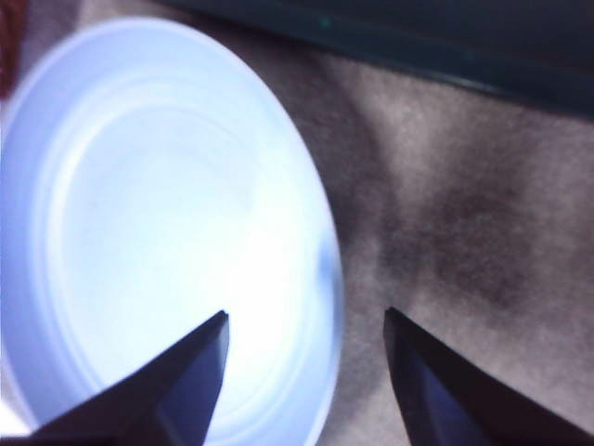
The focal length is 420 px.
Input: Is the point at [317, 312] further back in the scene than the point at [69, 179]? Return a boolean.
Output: false
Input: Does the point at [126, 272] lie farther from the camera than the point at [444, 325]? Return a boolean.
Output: true
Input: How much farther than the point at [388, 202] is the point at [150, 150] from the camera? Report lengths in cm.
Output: 4.7
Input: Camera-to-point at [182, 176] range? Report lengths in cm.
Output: 18.0
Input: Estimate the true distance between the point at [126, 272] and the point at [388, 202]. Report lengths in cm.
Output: 13.1
